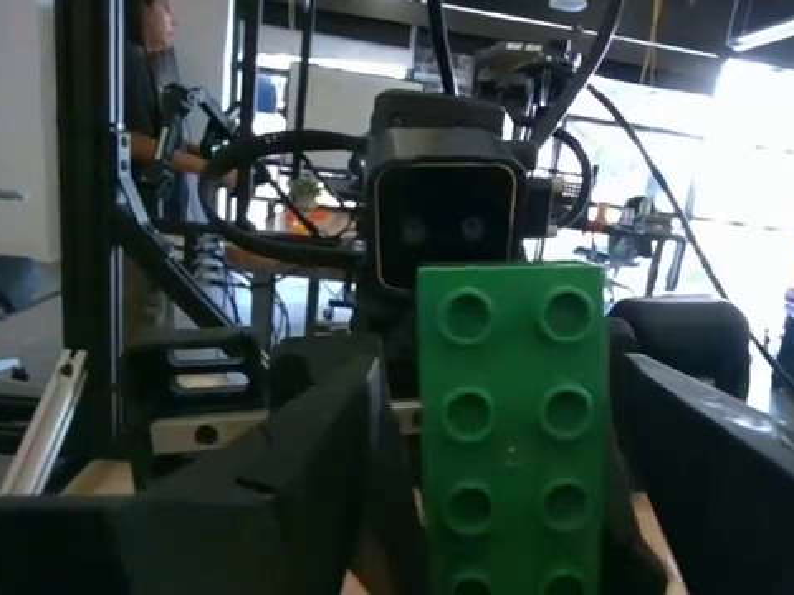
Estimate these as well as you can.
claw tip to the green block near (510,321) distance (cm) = 2.4
